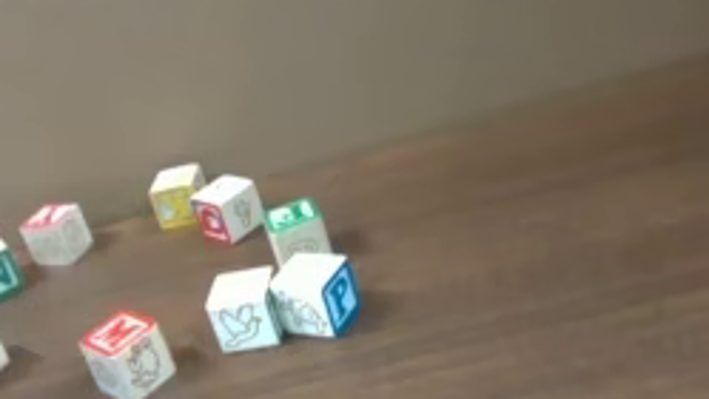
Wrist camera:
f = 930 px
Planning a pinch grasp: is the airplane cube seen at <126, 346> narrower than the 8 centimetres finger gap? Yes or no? Yes.
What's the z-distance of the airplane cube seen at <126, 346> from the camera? 43.7 centimetres.
